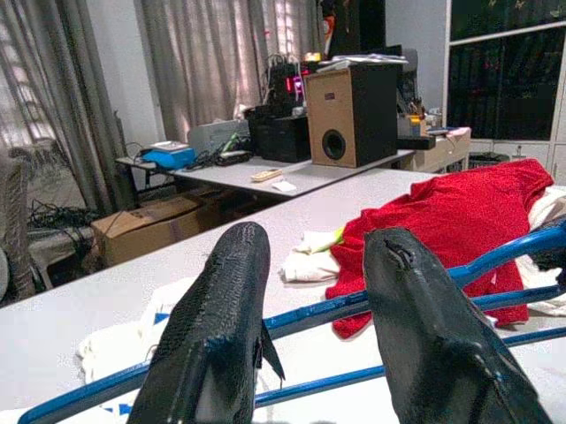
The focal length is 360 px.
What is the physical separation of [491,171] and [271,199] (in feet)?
2.09

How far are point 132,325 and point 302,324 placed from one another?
440 mm

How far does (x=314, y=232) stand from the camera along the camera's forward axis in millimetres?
719

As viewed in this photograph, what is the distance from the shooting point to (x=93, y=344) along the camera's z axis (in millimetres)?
456

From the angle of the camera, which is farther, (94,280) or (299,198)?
(299,198)

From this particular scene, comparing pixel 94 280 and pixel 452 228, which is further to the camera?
pixel 94 280

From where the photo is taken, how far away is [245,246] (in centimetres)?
8.3

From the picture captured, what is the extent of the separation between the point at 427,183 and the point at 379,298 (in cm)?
55.5

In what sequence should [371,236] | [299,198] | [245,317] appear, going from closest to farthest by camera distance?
[245,317], [371,236], [299,198]

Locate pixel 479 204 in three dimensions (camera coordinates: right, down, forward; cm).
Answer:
(27.4, -0.9, 50.2)

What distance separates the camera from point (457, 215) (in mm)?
492

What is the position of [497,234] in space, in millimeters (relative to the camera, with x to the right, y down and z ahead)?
(274, 31, 459)

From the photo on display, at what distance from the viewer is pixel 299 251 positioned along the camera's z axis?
0.64 metres

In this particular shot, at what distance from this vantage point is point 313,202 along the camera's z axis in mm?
918

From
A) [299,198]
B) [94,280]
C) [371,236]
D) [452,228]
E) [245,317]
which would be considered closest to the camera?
[245,317]

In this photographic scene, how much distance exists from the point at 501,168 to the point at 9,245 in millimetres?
1490

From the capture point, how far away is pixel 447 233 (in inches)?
18.76

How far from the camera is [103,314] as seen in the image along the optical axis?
531mm

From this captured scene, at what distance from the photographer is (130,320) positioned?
50.6 centimetres

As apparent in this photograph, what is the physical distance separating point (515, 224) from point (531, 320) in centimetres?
12.7

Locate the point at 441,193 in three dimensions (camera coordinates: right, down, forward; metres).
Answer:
(0.241, -0.026, 0.550)

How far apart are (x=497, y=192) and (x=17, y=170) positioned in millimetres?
1436

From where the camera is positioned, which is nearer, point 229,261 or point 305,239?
point 229,261
